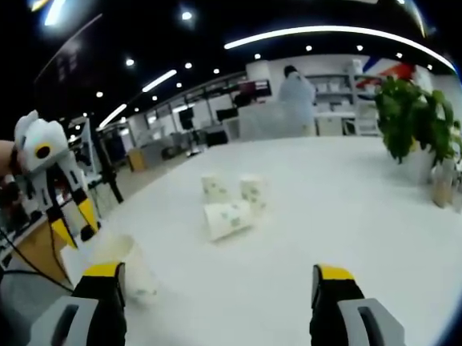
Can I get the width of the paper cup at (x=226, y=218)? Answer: Roughly 57 mm.
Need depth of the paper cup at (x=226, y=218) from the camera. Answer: Roughly 292 mm.
